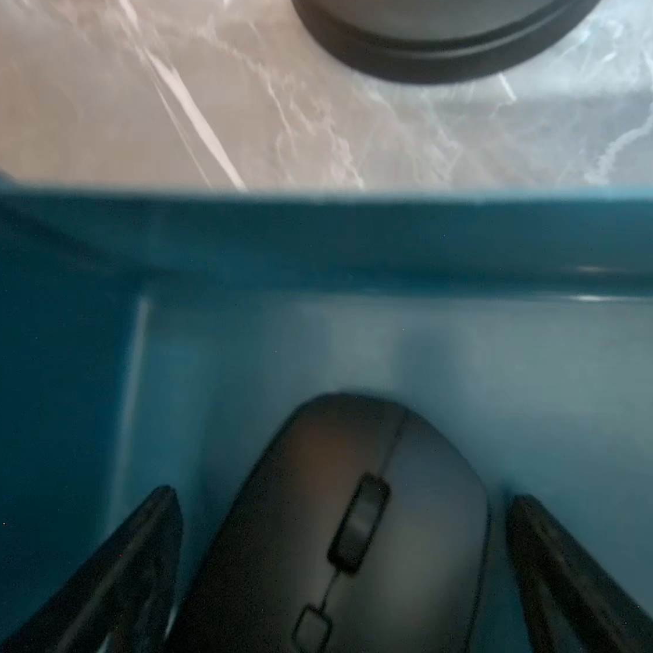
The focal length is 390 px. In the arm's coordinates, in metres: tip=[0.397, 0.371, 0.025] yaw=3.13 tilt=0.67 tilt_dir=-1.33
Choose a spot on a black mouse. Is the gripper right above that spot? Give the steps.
Black mouse: at (349, 535)
Where the gripper would land: (364, 519)
Offset right in the image ≈ 0.000 m
Offset up in the image ≈ 0.002 m
Image right, in the arm's axes = (cos(yaw), sin(yaw)) = (cos(3.13), sin(3.13)) = (-1.000, 0.012)
Image up, in the arm's axes = (-sin(yaw), cos(yaw)) = (-0.012, -1.000)
Move = offset right × image right + offset up × image up = 0.000 × (-1.000, 0.012) + 0.002 × (-0.012, -1.000) = (0.000, -0.002) m
Goal = tip + move = (0.397, 0.371) + (0.000, -0.002) = (0.397, 0.369) m
Distance to move = √(0.000² + (-0.002)²) = 0.002 m
Lined up (within 0.02 m)? 0.002 < 0.02, so yes
